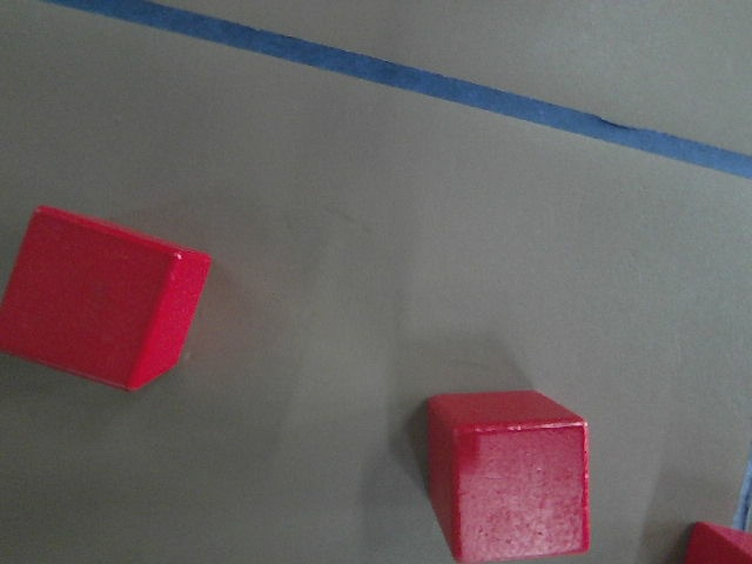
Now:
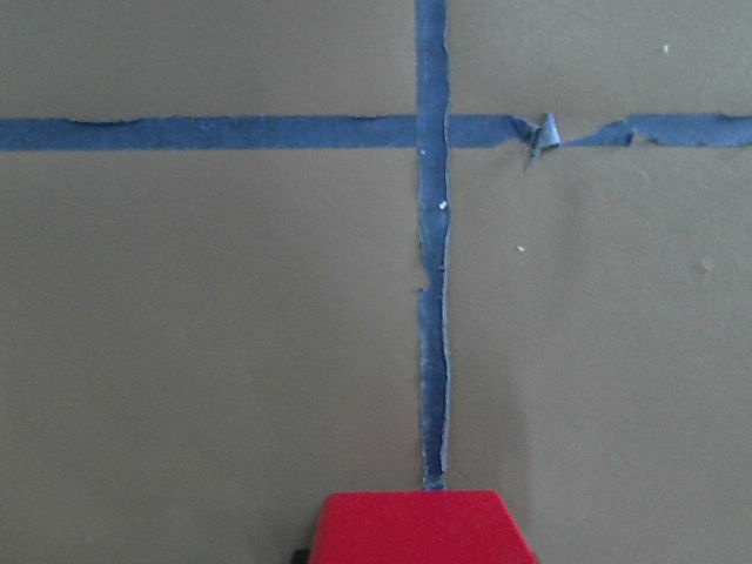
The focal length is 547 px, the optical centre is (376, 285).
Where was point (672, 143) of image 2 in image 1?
out of view
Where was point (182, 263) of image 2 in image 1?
[642, 231]
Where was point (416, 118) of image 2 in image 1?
out of view
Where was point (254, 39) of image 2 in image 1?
[718, 94]
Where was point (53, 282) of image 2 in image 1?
[558, 223]
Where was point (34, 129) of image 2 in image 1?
[567, 116]
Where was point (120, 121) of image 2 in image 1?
[623, 126]
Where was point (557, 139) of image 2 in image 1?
out of view
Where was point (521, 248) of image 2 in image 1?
out of view
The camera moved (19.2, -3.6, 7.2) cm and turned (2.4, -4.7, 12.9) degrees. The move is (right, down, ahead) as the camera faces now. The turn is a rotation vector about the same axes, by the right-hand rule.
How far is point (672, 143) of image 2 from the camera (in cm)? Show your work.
Match in image 1: out of view, so can't triangulate
Depth ≈ 16.8 cm
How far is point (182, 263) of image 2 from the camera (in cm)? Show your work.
Match in image 1: (642, 231)
Lens distortion: small
With the camera's turn undone = (642, 231) rotated by (-2.4, 4.7, -12.9) degrees = (681, 187)
Shift in x = 681 − 182 = 499 px
Pixels from centre = 681 − 376 = 305 px
Depth = (focal length × move right − pixels from centre × move ahead) ÷ shift = (547 × 19.2 − 305 × 7.2) ÷ 499 = (10502.4 − 2196) ÷ 499 = 8306.4 ÷ 499 = 16.6 cm
